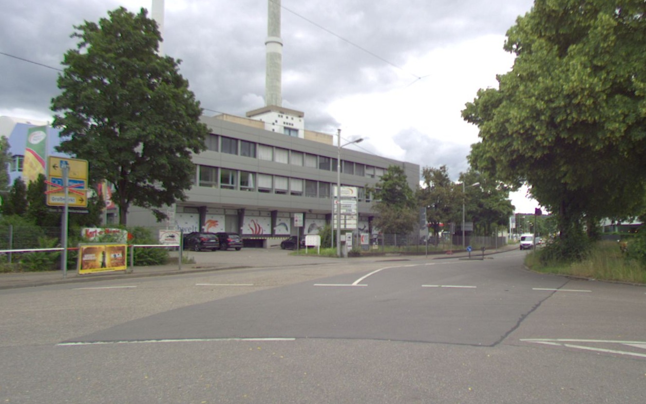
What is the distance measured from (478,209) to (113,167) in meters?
59.4

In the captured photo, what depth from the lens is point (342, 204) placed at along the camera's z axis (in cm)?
4105

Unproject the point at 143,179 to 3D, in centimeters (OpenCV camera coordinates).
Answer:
(-786, -98, 2381)

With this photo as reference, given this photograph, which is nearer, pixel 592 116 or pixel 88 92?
pixel 592 116

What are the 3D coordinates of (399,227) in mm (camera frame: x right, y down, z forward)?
(7222, 2330, 47525)

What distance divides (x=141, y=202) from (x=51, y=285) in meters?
12.2

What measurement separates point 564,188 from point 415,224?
24037 millimetres

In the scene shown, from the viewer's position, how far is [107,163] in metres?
25.1

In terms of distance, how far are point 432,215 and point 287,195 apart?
653 inches

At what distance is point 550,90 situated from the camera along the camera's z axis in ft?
52.8

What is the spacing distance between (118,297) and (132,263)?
730 cm

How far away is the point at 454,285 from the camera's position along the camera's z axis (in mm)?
14270

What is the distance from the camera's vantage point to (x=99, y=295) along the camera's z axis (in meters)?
12.5

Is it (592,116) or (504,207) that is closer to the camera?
(592,116)

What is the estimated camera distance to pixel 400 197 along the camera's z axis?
52610 millimetres

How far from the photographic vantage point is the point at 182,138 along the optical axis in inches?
974

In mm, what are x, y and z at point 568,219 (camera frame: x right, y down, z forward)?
(13173, 926, 26120)

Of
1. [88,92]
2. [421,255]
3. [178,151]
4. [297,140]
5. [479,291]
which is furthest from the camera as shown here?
[297,140]

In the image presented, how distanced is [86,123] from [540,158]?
20989 millimetres

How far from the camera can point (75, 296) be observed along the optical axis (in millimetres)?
12240

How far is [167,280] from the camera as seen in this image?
17025 millimetres

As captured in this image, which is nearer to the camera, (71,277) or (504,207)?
(71,277)

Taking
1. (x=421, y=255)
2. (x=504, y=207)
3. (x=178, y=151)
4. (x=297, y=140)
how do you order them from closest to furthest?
(x=178, y=151) < (x=421, y=255) < (x=297, y=140) < (x=504, y=207)
